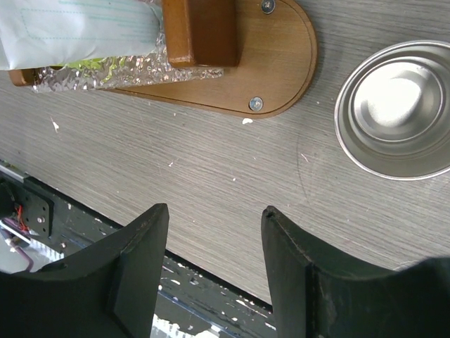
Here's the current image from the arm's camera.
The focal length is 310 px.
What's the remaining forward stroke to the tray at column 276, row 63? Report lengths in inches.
Roughly 5.6 in ahead of the tips.
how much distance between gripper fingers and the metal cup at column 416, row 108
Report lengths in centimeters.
roughly 19.1 cm
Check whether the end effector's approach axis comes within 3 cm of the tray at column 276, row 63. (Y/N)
N
